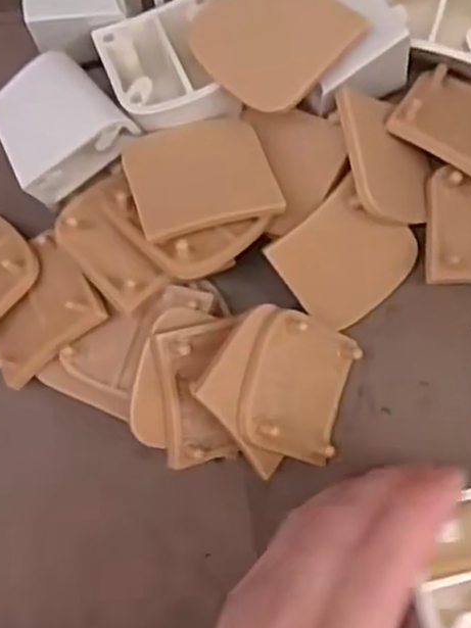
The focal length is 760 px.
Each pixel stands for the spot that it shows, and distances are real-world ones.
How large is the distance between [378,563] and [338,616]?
0.020 metres

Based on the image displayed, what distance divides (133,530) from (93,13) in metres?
0.207

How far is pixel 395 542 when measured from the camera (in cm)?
22.6

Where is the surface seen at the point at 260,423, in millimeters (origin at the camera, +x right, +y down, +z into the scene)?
(9, 40, 279)

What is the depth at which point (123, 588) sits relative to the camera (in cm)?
30.1

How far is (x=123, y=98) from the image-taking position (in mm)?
298

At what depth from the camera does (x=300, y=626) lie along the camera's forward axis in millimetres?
225

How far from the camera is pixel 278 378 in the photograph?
0.930 ft

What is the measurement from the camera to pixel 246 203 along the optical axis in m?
0.290

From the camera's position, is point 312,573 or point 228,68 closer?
point 312,573

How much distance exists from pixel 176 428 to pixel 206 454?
0.016 m

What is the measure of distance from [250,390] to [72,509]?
95 mm

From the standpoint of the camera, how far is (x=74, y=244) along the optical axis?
0.291 metres

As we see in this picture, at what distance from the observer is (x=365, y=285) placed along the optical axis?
1.019ft

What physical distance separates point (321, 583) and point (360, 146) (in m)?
0.157

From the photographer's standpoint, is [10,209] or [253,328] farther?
[10,209]

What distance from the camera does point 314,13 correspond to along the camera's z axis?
0.287 metres

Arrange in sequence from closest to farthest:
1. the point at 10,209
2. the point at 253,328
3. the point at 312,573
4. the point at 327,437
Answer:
the point at 312,573, the point at 253,328, the point at 327,437, the point at 10,209

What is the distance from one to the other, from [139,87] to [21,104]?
0.046m

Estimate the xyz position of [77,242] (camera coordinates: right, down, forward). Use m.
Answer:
(-0.060, -0.027, 0.291)

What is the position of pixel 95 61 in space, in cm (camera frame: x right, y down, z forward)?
(-5.6, -10.0, 30.9)

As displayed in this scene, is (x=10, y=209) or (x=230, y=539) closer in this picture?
(x=230, y=539)

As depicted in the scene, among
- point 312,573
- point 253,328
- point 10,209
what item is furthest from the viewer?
point 10,209
